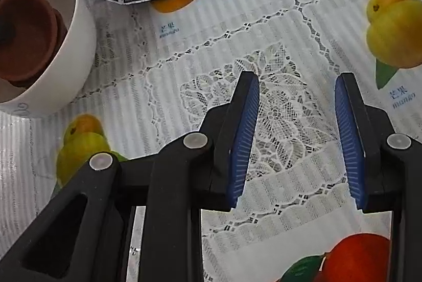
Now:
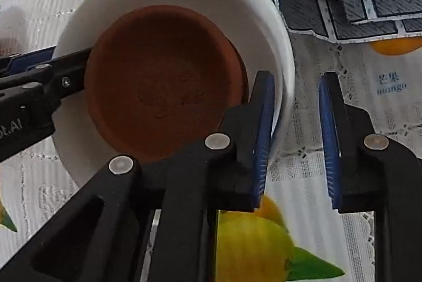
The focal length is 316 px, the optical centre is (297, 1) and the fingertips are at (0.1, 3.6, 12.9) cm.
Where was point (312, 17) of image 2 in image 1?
out of view
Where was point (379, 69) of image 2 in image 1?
[161, 22]
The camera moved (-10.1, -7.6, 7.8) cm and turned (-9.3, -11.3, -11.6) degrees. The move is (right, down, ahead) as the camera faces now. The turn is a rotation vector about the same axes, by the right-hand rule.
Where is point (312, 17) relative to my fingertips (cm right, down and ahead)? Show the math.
Match in image 1: out of view, so can't triangulate
Estimated depth ≈ 15.5 cm
Right of the camera = (x − centre x) × depth / focal length = (312 − 297) × 15.5 / 316 = 0.7 cm
Down from the camera = (y − centre y) × depth / focal length = (17 − 1) × 15.5 / 316 = 0.8 cm
Offset = (right, down, depth) − fingertips = (0.7, 0.8, 15.5) − (0.1, 3.6, 12.9) = (0.6, -2.8, 2.6) cm
Would the fingertips close on that exact spot? no
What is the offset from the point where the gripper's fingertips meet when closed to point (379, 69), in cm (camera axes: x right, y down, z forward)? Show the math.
Match in image 1: (161, 22)
Lens distortion: too large to triangulate
Estimated depth ≈ 16.5 cm
Right of the camera ≈ 4.5 cm
Down from the camera ≈ 3.7 cm
Offset = (right, down, depth) − fingertips = (4.5, 3.7, 16.5) − (0.1, 3.6, 12.9) = (4.4, 0.1, 3.6) cm
Would the fingertips close on that exact spot? no
